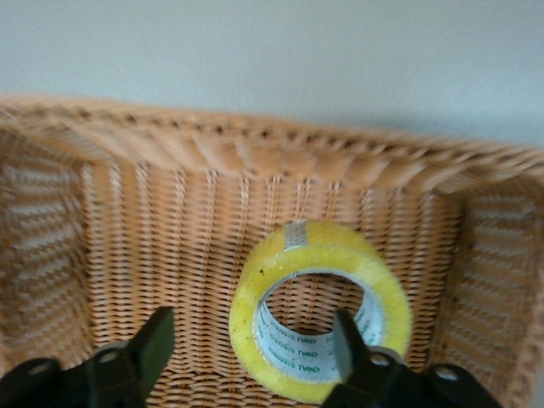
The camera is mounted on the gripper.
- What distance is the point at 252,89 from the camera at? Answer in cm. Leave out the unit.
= 22
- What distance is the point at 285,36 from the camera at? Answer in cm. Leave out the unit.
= 21
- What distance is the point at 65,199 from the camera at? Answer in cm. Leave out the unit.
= 23
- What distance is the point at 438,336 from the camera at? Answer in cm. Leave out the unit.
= 26
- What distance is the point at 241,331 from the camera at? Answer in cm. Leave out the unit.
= 20
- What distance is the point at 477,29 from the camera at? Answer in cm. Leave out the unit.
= 21
